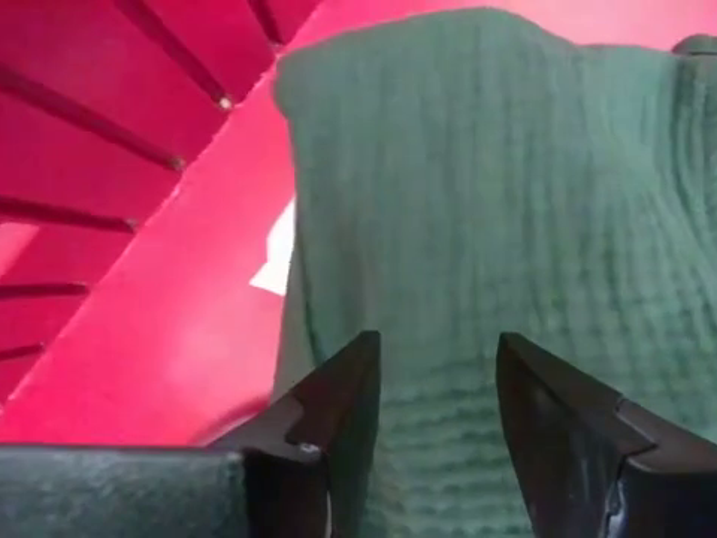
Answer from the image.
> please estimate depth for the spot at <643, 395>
5.6 inches from the camera.
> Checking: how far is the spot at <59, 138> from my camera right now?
5.8 inches or so.
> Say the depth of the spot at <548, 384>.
I'd say 3.0 inches.
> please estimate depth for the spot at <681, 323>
It's roughly 5.6 inches from the lens.
